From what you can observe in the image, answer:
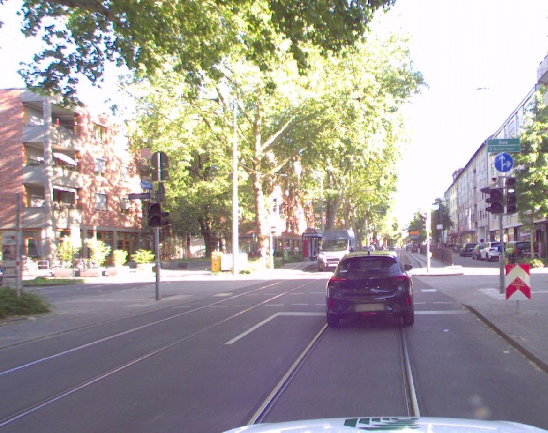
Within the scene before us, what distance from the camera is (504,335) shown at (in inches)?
261

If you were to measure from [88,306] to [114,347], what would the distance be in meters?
6.85

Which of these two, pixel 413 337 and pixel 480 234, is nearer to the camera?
pixel 413 337

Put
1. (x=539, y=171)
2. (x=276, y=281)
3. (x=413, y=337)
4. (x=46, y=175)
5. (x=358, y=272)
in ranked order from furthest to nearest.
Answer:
(x=46, y=175), (x=539, y=171), (x=276, y=281), (x=358, y=272), (x=413, y=337)

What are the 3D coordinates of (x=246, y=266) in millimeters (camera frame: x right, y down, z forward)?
(-1390, 3150, 29171)

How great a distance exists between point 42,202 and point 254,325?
35.9m

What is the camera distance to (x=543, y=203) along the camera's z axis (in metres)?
23.7

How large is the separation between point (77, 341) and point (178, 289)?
1081 centimetres

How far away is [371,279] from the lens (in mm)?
7950

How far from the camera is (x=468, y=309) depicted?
9.71m

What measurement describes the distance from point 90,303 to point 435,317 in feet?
35.8

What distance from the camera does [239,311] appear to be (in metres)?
11.6

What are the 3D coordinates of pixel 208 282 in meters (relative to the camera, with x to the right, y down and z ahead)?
(-2.82, 3.15, 22.59)

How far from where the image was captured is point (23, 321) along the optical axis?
11.9 m

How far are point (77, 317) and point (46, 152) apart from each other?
97.1ft

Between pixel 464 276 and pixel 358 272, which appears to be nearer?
pixel 358 272

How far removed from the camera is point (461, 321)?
8.23 meters

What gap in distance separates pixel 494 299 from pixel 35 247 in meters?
58.9

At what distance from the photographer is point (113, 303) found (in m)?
14.9

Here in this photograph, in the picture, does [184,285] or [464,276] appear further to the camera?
[184,285]

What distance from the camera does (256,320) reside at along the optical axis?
9962mm

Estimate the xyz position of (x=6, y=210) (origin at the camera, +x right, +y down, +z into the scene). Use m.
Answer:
(-18.93, -0.28, 39.06)

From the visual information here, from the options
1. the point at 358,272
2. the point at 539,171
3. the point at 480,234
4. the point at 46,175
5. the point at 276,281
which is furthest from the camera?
the point at 480,234
